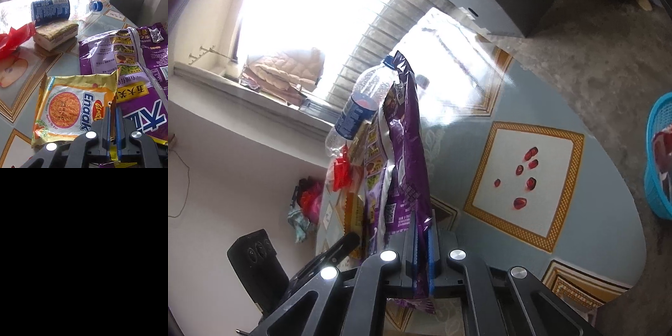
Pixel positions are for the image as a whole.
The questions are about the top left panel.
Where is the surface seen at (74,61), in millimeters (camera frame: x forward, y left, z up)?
(204, 16, 37)

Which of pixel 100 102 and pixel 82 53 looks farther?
pixel 82 53

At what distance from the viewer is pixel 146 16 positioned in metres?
1.139

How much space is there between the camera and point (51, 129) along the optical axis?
0.378 ft

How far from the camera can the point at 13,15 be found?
299mm

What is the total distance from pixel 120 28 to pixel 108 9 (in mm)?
135

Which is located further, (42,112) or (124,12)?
(124,12)

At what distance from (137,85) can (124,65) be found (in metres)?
0.037

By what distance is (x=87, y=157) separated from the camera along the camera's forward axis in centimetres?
6.6

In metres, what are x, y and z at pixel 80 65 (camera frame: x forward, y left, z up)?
(0.187, 0.005, 0.027)

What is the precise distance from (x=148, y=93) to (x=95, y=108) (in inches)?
2.86

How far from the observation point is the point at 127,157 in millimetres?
62

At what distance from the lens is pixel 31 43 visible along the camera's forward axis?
0.727ft

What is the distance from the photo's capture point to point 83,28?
0.272 m

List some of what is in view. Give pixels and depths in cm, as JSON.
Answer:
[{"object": "yellow Enaak noodle wrapper", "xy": [72, 106], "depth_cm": 12.2}, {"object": "plastic bottle", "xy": [62, 8], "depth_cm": 22.5}, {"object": "wrapped block", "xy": [58, 35], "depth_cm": 19.8}, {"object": "red wrapper", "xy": [6, 41], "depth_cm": 18.5}]

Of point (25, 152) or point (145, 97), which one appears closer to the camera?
point (25, 152)

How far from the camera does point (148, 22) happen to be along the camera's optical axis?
3.765 ft

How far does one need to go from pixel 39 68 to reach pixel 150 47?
0.186 meters
